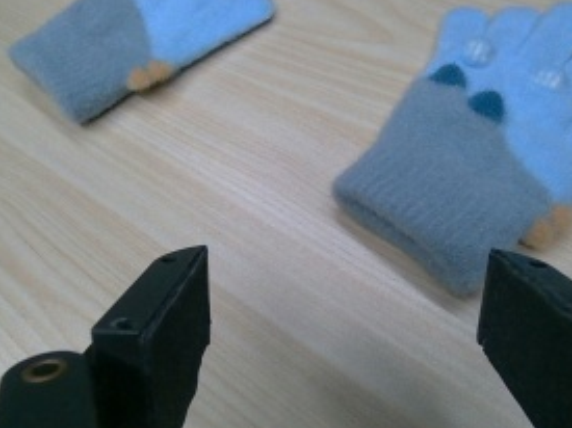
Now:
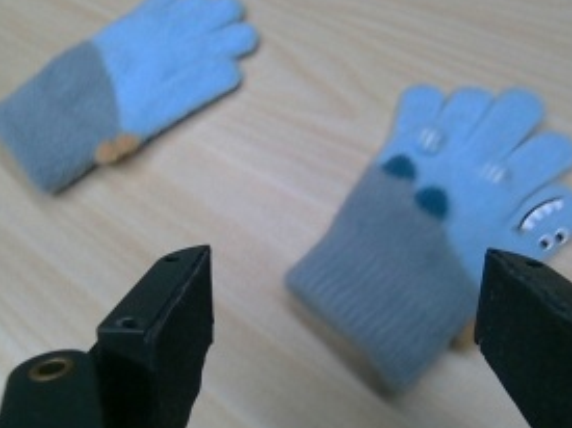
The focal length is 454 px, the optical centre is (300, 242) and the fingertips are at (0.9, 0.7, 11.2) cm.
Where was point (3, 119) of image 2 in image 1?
[32, 49]
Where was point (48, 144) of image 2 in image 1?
[79, 71]
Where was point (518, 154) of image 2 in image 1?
out of view
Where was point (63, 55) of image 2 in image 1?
out of view
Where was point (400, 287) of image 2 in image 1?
[460, 186]
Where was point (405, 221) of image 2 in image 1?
[459, 126]
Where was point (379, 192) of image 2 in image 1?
[429, 101]
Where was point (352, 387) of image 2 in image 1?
[410, 294]
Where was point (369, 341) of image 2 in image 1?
[431, 237]
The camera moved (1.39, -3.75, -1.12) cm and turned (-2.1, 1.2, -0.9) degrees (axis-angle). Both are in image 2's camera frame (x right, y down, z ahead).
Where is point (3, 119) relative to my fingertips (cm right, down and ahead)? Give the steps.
Same point in image 1: (32, 49)
Lens distortion: small
With the camera's turn undone = (32, 49) rotated by (2.1, -1.2, 0.9) degrees = (18, 22)
Disparity in y = 22 − 119 = -97 px
Pixels from centre = 22 − 242 = -220 px
Depth = (focal length × move down − pixels from centre × move ahead) / disparity = (454 × (-3.75) − (-220) × (-1.12)) / (-97) = (-1702.5 − 246.4) / (-97) = -1948.9 / (-97) = 20.1 cm
Right of the camera ≈ -13.3 cm
Down from the camera ≈ -5.5 cm
From the fingertips = (right, down, depth) − fingertips = (-13.3, -5.5, 20.1) − (0.9, 0.7, 11.2) = (-14.2, -6.2, 8.9) cm
Would the fingertips close on that exact spot? no
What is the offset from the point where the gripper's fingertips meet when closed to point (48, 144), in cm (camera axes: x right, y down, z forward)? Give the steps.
Same point in image 1: (79, 71)
Lens distortion: small
With the camera's turn undone = (79, 71) rotated by (2.1, -1.2, 0.9) degrees = (67, 46)
Disparity in y = 46 − 144 = -98 px
Pixels from centre = 46 − 242 = -196 px
Depth = (focal length × move down − pixels from centre × move ahead) / disparity = (454 × (-3.75) − (-196) × (-1.12)) / (-98) = (-1702.5 − 219.52) / (-98) = -1922.02 / (-98) = 19.6 cm
Right of the camera = (x − centre x) × depth / focal length = (48 − 300) × 19.6 / 454 = -10.9 cm
Down from the camera = (y − centre y) × depth / focal length = (144 − 242) × 19.6 / 454 = -4.2 cm
From the fingertips = (right, down, depth) − fingertips = (-10.9, -4.2, 19.6) − (0.9, 0.7, 11.2) = (-11.8, -4.9, 8.4) cm
Would the fingertips close on that exact spot? no
